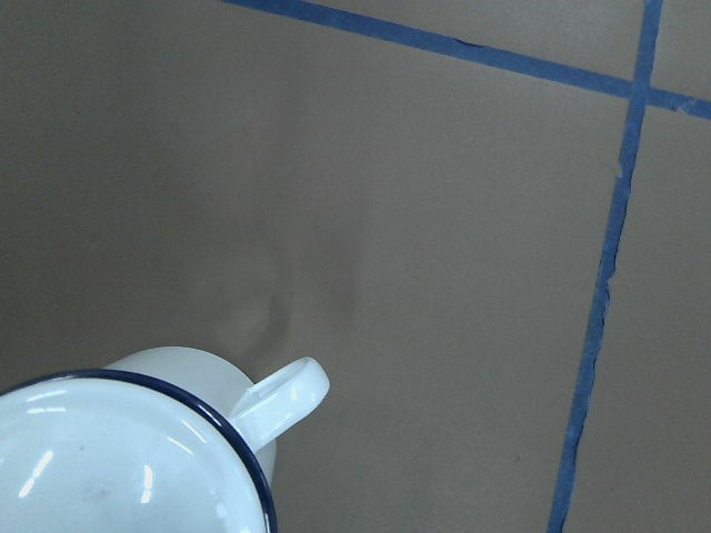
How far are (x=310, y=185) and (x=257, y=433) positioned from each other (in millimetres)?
128

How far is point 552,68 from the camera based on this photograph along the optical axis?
26.8cm

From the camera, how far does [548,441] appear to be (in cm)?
26.8

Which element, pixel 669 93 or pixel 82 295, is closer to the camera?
pixel 82 295

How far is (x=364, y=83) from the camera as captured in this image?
26.0cm

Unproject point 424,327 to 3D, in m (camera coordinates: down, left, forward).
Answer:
(0.029, -0.035, 0.263)

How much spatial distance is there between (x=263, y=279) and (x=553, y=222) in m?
0.152

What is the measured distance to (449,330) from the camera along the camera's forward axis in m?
0.264

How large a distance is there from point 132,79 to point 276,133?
2.90 inches

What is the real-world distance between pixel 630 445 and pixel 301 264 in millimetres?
197

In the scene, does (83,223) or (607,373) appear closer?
(83,223)

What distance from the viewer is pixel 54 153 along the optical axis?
0.815 feet

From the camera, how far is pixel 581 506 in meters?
0.269

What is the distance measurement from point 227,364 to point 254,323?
2.4 cm

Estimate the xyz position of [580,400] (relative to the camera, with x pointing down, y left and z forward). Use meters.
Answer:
(0.068, -0.117, 0.270)

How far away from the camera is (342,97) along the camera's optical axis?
0.851ft

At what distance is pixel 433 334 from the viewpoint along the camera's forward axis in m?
0.263

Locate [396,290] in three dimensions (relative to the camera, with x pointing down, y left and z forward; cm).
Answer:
(1.1, -2.0, 26.1)

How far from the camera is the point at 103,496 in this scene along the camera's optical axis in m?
0.144

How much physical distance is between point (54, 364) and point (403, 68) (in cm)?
22.5
